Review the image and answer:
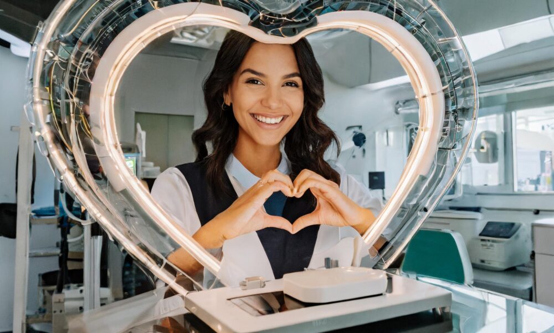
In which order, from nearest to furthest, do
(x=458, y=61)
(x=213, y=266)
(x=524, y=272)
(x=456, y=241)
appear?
(x=213, y=266), (x=458, y=61), (x=456, y=241), (x=524, y=272)

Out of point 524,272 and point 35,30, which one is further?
point 524,272

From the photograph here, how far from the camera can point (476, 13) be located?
2189 millimetres

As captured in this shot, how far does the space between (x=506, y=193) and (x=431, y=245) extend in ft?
2.82

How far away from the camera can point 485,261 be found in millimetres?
2840

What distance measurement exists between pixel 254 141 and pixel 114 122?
28cm

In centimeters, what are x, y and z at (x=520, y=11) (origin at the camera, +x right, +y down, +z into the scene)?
(136, -86, 229)

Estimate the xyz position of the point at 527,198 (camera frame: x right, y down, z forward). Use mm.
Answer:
(1679, 214, 2754)

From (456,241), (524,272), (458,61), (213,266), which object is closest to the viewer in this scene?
(213,266)

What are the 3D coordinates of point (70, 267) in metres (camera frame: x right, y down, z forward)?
(-0.42, 0.21, 0.84)

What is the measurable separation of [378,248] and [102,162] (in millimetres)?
616

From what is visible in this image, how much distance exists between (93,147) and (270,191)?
34 cm

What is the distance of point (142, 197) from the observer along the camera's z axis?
744 mm

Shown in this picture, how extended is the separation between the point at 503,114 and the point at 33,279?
9.81ft

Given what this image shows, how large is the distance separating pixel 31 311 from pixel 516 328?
98 centimetres

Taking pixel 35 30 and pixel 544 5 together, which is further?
pixel 544 5

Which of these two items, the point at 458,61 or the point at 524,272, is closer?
the point at 458,61

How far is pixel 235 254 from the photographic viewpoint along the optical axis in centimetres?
84

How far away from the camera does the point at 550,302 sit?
2.08 metres

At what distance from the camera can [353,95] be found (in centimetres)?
97

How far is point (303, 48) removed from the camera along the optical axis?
0.88 meters

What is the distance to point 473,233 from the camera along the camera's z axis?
2842mm

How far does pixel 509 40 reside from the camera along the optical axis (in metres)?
2.23
